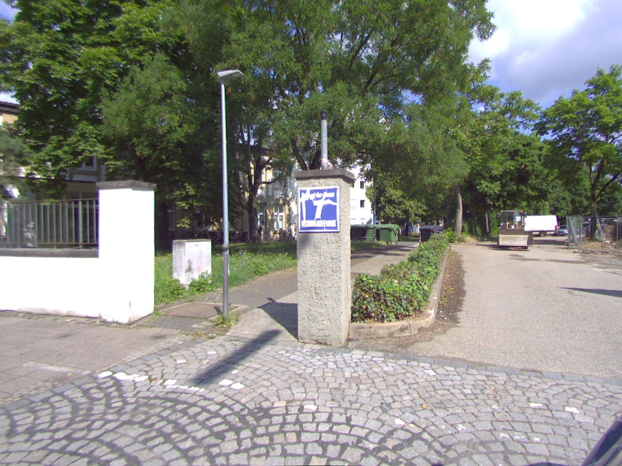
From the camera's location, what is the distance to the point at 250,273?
943 centimetres

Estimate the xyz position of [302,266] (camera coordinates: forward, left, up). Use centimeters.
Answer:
(455, 10, -37)

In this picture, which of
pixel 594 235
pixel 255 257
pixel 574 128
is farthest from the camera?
pixel 574 128

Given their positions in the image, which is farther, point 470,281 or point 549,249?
point 549,249

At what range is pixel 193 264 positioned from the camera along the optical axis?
25.1ft

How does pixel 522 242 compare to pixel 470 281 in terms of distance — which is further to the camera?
pixel 522 242

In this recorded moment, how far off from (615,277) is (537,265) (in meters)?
3.27

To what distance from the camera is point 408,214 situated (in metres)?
44.5

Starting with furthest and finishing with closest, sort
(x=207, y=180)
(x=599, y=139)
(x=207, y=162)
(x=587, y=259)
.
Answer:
(x=599, y=139)
(x=587, y=259)
(x=207, y=180)
(x=207, y=162)

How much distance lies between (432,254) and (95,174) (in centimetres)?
2201

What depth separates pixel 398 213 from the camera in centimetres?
4452

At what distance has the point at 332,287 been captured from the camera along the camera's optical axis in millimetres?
7722

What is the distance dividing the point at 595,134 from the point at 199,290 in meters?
28.0

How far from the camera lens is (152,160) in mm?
14593

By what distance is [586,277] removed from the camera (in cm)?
989

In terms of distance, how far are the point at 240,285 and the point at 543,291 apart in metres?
6.14

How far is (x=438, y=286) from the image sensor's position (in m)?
7.25

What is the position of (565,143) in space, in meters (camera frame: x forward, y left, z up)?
(29.62, -19.82, 6.68)

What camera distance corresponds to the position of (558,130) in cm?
2878

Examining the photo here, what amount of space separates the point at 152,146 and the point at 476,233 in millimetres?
29322

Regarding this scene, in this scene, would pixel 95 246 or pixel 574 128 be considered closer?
pixel 95 246

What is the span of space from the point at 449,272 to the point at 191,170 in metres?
9.72

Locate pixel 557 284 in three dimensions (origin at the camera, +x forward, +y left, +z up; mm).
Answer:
(8667, -5610, -1116)
